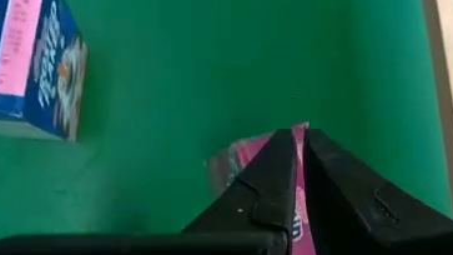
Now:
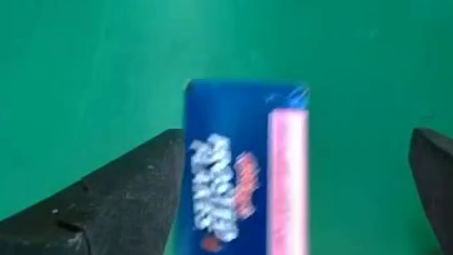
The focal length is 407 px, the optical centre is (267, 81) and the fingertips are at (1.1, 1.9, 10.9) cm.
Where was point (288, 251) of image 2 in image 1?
[12, 71]
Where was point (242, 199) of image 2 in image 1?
out of view
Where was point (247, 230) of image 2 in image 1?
out of view
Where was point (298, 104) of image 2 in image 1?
out of view
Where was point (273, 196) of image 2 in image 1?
[6, 33]
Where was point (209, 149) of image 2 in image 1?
out of view
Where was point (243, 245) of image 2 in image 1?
out of view
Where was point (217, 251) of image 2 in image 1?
out of view
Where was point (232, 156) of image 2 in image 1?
out of view
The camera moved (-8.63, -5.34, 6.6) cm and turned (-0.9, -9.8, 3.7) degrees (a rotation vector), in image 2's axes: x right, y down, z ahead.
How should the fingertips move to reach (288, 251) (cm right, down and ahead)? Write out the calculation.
Match in image 1: (12, 71)
Lens distortion: small
With the camera's turn undone = (12, 71) rotated by (0.9, 9.8, -3.7) degrees = (100, 79)
Shift in x = 100 - 288 = -188 px
Pixels from centre = 100 - 267 = -167 px
Depth = (focal length * move right - pixels from centre * move ahead) / shift = (407 * (-8.63) - (-167) * 6.6) / (-188) = (-3512.41 - (-1102.2)) / (-188) = -2410.21 / (-188) = 12.8 cm
Right of the camera = (x - centre x) * depth / focal length = (288 - 267) * 12.8 / 407 = 0.7 cm
Down from the camera = (y - centre y) * depth / focal length = (251 - 81) * 12.8 / 407 = 5.3 cm
From the fingertips = (right, down, depth) - fingertips = (0.7, 5.3, 12.8) - (1.1, 1.9, 10.9) = (-0.4, 3.4, 1.9) cm
Would the fingertips close on that exact spot? no
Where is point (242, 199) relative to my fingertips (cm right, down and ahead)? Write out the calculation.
Match in image 1: out of view, so can't triangulate
Estimated depth: about 12.6 cm
Right of the camera = (x - centre x) * depth / focal length = (242 - 267) * 12.6 / 407 = -0.8 cm
Down from the camera = (y - centre y) * depth / focal length = (199 - 81) * 12.6 / 407 = 3.7 cm
From the fingertips = (right, down, depth) - fingertips = (-0.8, 3.7, 12.6) - (1.1, 1.9, 10.9) = (-1.9, 1.8, 1.7) cm
Would the fingertips close on that exact spot? no
